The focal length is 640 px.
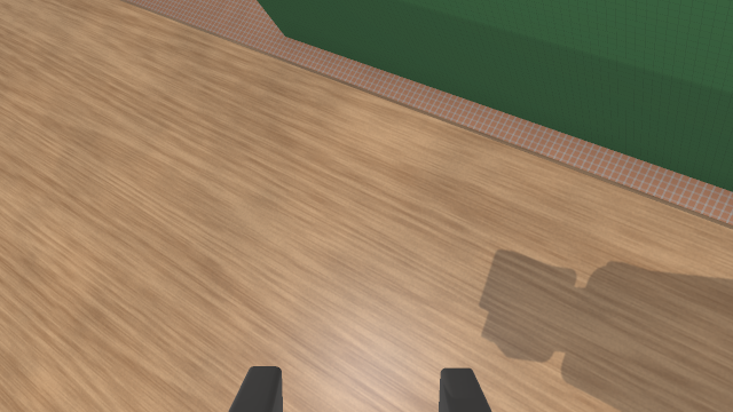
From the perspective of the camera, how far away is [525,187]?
207 mm

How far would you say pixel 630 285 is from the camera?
7.27 inches

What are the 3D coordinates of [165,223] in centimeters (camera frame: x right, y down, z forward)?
(-8.0, 0.7, 25.5)

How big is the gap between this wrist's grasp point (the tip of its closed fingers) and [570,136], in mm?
999

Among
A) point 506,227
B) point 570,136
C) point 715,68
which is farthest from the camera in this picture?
point 570,136

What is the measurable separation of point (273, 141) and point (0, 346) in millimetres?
141

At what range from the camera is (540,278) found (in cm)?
19.5

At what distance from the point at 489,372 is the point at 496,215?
5.0 centimetres

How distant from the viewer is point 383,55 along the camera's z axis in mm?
1160

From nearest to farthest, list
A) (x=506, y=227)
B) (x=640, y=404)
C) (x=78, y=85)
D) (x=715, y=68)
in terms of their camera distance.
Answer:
(x=640, y=404), (x=506, y=227), (x=78, y=85), (x=715, y=68)

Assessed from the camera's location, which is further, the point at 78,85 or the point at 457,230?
the point at 78,85

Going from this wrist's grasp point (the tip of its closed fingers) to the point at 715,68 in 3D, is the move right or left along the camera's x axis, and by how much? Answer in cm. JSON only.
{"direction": "right", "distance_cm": 37.9}

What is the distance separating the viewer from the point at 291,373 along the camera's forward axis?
212mm

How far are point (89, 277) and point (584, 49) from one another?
0.698 metres

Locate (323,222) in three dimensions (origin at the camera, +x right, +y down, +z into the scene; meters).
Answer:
(-0.015, 0.006, 0.229)

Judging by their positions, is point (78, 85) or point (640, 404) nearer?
point (640, 404)

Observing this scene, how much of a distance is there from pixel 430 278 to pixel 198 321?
8.7 centimetres

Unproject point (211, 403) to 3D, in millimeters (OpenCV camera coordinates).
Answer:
(-53, 67, 219)

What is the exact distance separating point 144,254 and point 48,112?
0.342ft

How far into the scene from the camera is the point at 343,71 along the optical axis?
49.67 inches

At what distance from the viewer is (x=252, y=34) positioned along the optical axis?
138.7cm

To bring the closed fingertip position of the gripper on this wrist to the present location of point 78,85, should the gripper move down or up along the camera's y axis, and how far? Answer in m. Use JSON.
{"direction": "up", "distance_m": 0.093}

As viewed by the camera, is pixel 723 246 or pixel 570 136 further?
pixel 570 136

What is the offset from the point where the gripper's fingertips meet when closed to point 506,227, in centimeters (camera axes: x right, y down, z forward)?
(4.6, -2.8, 8.9)

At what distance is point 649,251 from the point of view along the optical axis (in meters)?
0.186

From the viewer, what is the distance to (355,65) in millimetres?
1256

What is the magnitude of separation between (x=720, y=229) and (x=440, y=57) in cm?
89.4
